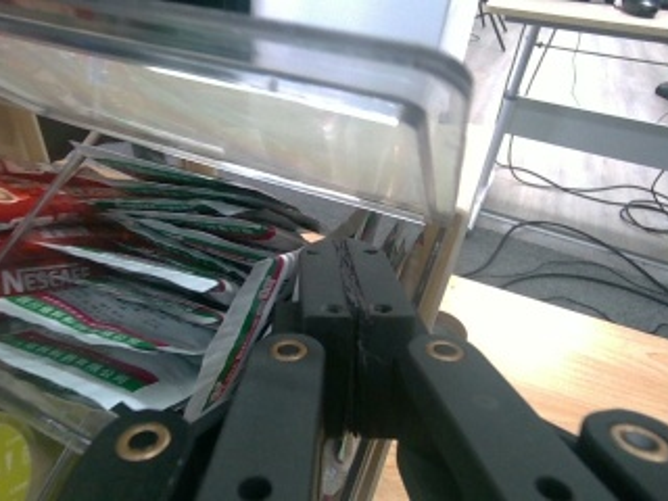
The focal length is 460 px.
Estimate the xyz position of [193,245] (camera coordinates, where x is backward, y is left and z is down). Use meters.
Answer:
(-0.159, 0.050, -0.002)

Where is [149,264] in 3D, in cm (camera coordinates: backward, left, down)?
(-14.5, 6.1, 0.4)

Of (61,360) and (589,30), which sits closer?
(61,360)

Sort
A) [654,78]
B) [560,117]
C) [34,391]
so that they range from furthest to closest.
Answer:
[654,78] → [560,117] → [34,391]

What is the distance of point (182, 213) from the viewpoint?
0.515 ft

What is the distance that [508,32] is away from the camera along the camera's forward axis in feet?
12.185

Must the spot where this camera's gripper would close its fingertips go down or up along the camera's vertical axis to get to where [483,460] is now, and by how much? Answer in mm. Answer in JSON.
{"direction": "down", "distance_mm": 17}

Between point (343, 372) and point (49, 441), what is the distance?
0.696 ft

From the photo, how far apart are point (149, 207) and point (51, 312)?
0.156 feet

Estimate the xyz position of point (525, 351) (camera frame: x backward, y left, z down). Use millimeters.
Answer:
(-422, -171, 91)

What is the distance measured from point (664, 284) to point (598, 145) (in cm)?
53.5

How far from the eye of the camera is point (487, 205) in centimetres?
190.0

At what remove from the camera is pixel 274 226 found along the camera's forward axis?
16.5cm

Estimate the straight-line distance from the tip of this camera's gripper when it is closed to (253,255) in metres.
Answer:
0.054

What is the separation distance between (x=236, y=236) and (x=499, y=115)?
179.1cm

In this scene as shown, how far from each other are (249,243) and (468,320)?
33.4cm

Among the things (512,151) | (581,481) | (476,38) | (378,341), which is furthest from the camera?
(476,38)

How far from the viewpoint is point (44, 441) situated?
0.706ft

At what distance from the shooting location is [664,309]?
1.511 meters

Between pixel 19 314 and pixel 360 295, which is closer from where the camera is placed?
pixel 360 295

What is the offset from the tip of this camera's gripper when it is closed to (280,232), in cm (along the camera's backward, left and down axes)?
(-5.3, 2.0, -1.3)

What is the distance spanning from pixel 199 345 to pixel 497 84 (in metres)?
3.186

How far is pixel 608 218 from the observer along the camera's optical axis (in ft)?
6.294

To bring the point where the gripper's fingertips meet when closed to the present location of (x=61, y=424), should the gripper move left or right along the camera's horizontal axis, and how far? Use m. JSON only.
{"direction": "left", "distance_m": 0.066}

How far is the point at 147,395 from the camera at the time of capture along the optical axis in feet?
0.346

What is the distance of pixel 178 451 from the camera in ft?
0.166

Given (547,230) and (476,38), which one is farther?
(476,38)
